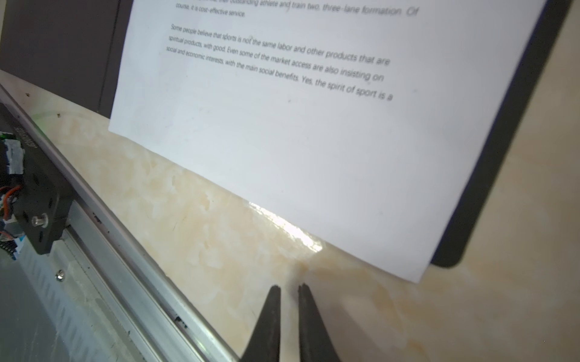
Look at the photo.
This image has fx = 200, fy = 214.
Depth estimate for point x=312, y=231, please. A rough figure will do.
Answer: 10 centimetres
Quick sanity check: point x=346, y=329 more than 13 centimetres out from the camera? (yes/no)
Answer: no
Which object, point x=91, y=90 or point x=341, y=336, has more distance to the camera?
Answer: point x=91, y=90
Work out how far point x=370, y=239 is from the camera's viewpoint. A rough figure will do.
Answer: 9 centimetres
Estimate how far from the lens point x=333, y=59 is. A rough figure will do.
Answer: 10 centimetres
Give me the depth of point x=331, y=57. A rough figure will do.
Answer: 10 centimetres
